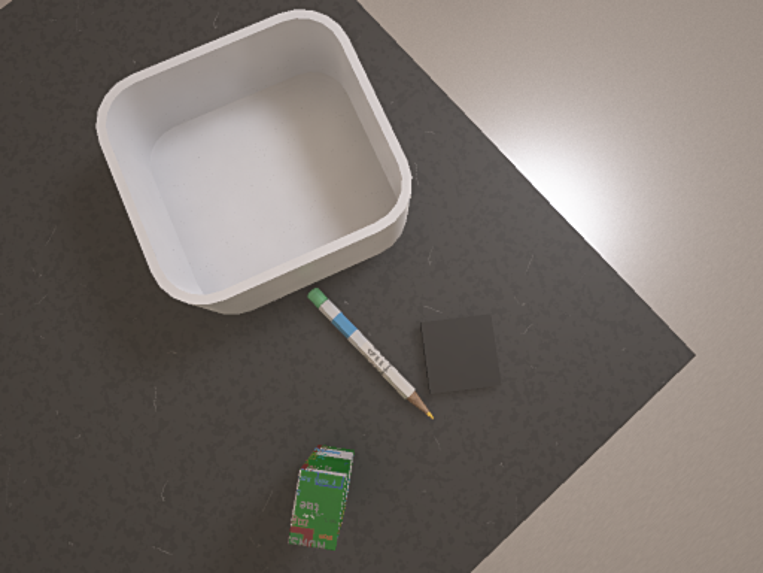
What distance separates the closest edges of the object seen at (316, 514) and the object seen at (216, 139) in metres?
0.107
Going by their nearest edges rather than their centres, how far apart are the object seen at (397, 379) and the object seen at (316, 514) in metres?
0.050
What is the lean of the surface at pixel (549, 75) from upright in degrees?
90
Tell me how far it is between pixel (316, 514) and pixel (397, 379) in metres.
0.115
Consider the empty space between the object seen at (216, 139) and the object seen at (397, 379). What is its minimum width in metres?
0.005
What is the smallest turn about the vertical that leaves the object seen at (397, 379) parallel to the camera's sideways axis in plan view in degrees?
46
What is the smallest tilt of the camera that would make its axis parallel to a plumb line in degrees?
8
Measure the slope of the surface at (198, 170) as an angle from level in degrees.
0
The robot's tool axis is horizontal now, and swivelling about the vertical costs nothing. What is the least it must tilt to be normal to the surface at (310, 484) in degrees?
90
